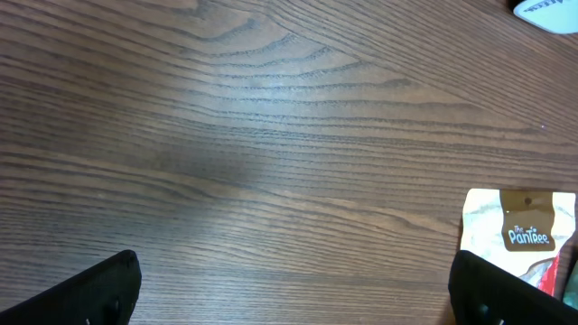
> Looking at the gripper, is the packet off to its left or its right?
Hmm, right.
